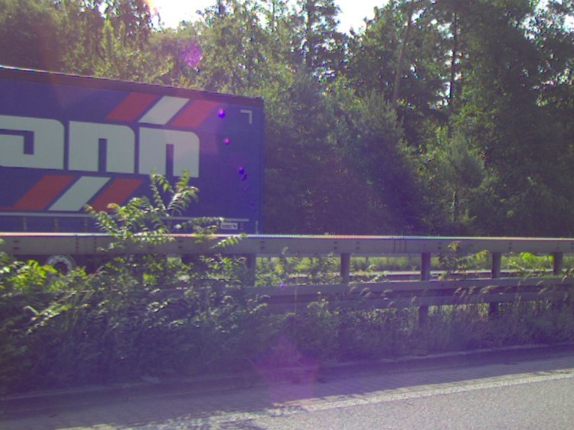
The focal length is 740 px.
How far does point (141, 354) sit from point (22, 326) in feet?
3.58

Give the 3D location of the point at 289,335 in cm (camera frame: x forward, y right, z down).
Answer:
(742, 2, 117)

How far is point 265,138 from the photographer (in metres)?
15.9

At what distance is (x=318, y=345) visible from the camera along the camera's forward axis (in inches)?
300

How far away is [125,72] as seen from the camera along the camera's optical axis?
35852 millimetres

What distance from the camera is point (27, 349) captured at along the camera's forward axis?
6.00 meters

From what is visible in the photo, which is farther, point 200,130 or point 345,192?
point 345,192

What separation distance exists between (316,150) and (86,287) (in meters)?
10.3

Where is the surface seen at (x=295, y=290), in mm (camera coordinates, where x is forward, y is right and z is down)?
(8236, 87, 805)

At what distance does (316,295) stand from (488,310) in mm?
2563

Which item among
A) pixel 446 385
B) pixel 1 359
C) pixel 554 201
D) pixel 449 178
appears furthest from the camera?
pixel 554 201

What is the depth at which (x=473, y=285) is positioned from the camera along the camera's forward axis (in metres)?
9.41

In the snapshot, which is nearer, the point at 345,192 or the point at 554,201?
the point at 345,192

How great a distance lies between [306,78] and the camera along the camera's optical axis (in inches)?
1481

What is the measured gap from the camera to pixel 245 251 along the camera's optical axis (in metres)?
8.42

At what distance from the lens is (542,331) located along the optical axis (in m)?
9.38

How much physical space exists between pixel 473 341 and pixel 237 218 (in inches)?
299

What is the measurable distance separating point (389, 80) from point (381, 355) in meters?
60.1

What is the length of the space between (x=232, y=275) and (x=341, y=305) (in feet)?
4.55

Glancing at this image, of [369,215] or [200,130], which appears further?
[369,215]

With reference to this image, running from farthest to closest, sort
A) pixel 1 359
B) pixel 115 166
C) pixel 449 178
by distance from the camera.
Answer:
pixel 449 178 → pixel 115 166 → pixel 1 359

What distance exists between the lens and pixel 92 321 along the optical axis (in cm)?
640

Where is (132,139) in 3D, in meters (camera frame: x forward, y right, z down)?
(14.22, -2.99, -1.40)
